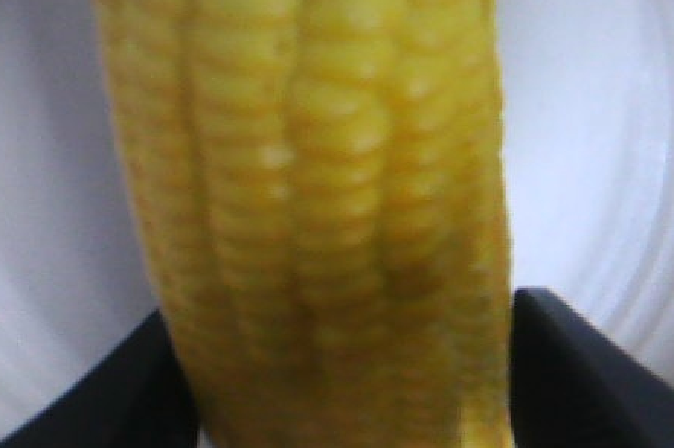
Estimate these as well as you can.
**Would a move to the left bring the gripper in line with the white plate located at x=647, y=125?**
nope

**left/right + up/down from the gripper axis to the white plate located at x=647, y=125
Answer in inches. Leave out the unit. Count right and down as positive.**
(2.4, -0.8)

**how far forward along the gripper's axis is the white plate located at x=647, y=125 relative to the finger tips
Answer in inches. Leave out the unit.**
1.9

